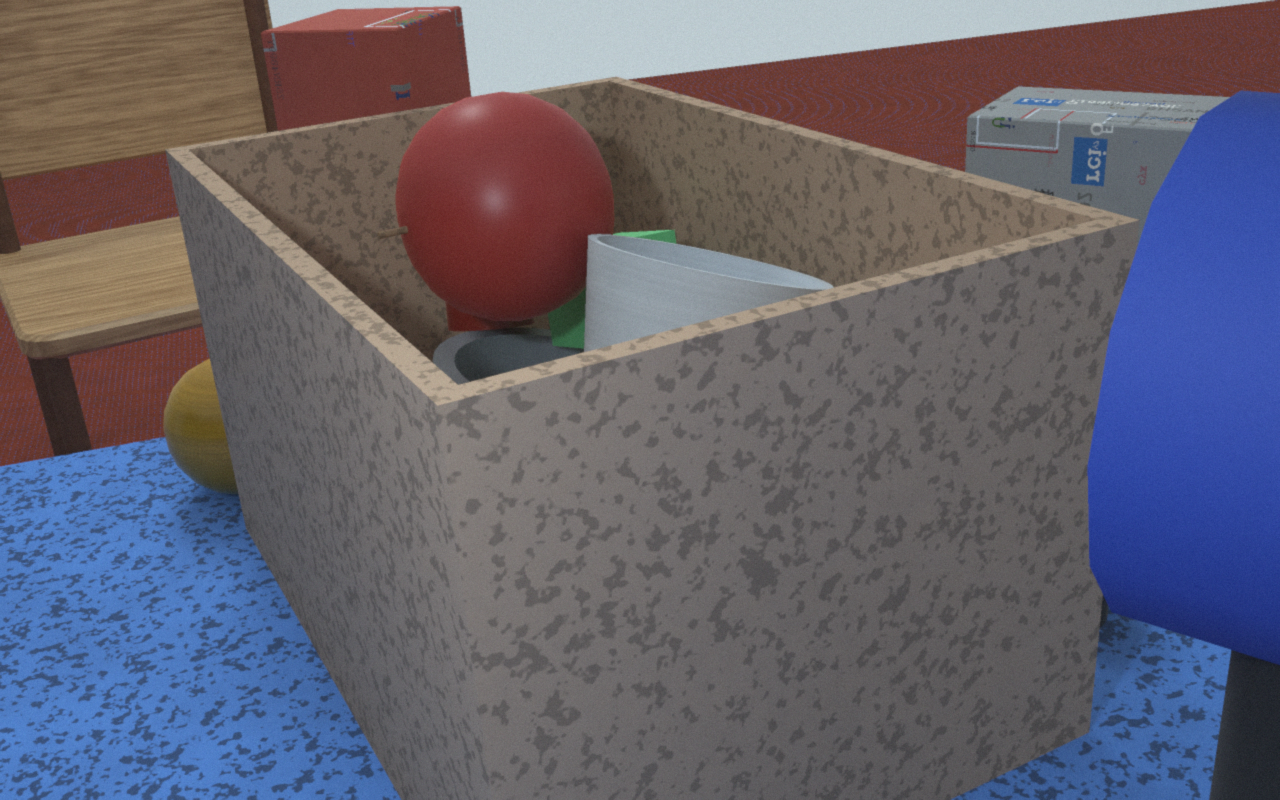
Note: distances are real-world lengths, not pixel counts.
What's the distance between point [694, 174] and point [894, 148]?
3.450 metres
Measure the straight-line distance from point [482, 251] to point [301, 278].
0.093 metres
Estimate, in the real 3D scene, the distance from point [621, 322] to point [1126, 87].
4.468 metres
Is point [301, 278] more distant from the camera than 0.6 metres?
no
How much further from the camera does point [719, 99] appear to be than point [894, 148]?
0.820 metres
